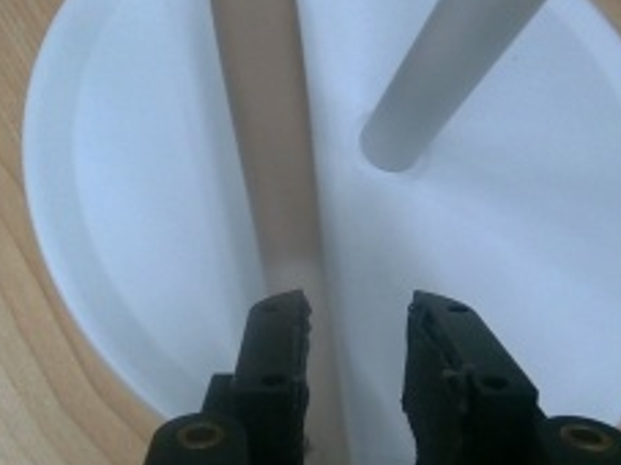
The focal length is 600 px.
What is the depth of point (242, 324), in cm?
15.9
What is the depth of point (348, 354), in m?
0.162
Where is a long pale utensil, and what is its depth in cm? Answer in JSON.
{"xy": [272, 165], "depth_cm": 16.3}
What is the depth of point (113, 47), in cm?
17.4
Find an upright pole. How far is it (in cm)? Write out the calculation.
Position in the image: (452, 72)
Edge pixels: (417, 41), (475, 87)
Size in the image = √((475 − 417)² + (87 − 41)²) = 74 px
Actual size ≈ 1.7 cm
Depth = focal length × actual size / size in the image = 600 × 1.7 / 74 = 13.8 cm
